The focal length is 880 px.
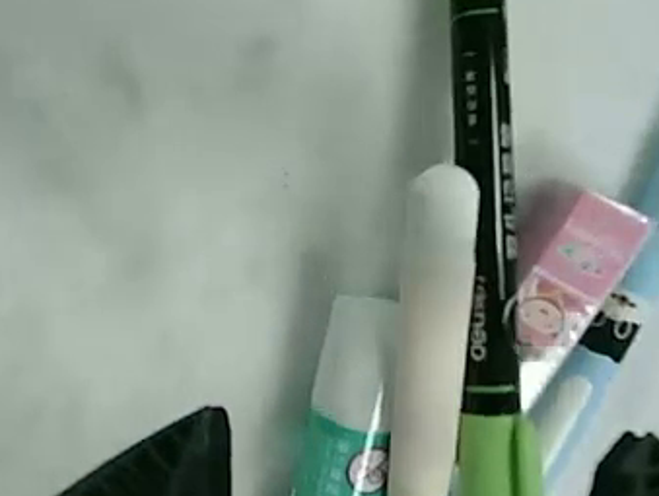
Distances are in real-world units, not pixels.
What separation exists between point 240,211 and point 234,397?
0.135ft

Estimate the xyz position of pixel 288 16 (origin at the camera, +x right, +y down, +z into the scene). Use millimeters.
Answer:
(-8, -43, 169)

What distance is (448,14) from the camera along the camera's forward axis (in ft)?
0.563

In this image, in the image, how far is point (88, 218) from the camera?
175 mm

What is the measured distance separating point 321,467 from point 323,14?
89 mm

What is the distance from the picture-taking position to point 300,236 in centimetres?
18.0

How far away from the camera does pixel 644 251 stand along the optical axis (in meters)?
0.181

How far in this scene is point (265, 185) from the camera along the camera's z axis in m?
0.177

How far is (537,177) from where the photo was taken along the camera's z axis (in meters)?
0.181

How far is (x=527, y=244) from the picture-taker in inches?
7.15

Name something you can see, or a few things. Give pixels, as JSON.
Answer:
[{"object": "stationery", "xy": [430, 335]}]

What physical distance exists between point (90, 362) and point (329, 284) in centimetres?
5.3

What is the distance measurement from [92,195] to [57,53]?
0.091 feet

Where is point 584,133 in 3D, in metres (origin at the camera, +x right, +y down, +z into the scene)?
(0.050, -0.022, 0.180)

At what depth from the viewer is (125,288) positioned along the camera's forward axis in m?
0.179
